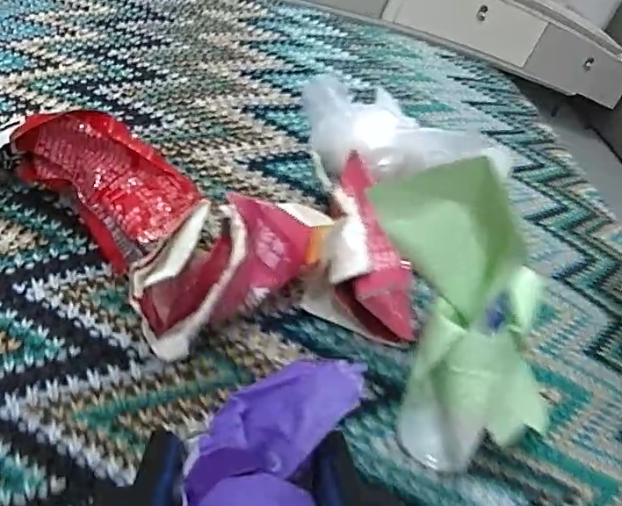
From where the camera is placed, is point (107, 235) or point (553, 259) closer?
point (107, 235)

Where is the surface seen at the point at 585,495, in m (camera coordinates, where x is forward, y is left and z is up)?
(0.170, -0.106, -0.087)

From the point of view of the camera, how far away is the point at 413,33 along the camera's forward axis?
1599mm

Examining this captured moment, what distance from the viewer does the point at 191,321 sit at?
0.146 meters

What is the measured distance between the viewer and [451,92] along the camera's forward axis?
37.7 centimetres

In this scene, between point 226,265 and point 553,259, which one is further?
point 553,259

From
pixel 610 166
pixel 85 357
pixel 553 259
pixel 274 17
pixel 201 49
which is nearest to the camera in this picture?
pixel 85 357

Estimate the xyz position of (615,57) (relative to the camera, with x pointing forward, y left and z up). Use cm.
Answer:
(180.7, -122.3, 79.5)

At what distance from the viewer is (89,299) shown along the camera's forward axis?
0.514 ft

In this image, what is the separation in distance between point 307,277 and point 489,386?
0.231ft

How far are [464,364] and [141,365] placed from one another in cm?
9.5

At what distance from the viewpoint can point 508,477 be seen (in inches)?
6.46

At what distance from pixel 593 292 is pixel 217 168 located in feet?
0.668

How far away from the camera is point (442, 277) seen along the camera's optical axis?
0.530ft

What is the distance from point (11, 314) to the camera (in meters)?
0.142

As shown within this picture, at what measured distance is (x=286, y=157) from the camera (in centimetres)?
24.5

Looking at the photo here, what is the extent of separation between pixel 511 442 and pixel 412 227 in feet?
0.280
